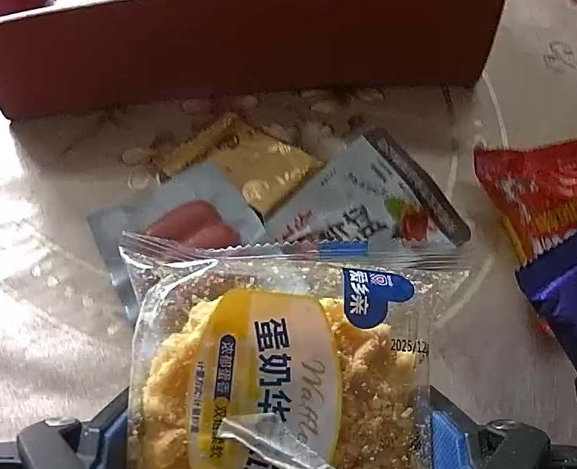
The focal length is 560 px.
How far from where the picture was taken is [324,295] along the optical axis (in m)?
0.127

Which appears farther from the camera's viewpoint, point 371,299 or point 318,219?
point 318,219

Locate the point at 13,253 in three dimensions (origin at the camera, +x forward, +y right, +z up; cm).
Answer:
(23.2, -12.6, -0.7)

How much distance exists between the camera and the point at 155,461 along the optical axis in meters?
0.112

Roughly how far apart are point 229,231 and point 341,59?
118mm

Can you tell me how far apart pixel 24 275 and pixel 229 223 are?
95mm

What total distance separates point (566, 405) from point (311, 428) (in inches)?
5.49

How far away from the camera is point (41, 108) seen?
0.278 metres

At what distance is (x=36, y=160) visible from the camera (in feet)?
0.871

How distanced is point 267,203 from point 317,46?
92 millimetres

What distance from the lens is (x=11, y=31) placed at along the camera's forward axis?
235mm

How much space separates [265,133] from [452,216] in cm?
9.9

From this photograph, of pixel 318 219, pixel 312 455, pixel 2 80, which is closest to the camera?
pixel 312 455

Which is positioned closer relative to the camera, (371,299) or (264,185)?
(371,299)

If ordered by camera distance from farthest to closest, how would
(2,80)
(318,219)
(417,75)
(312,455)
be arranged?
(417,75), (2,80), (318,219), (312,455)

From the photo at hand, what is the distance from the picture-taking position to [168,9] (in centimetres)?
24.3

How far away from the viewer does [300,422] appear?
4.54 inches

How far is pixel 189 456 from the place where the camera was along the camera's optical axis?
0.112 metres

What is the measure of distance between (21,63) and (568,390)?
298 mm

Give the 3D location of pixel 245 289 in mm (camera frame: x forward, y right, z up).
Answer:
(125, -10, -12)

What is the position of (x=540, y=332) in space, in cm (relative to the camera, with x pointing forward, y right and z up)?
(21.7, 10.8, -4.1)

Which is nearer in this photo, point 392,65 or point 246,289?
point 246,289

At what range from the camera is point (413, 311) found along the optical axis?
0.425ft
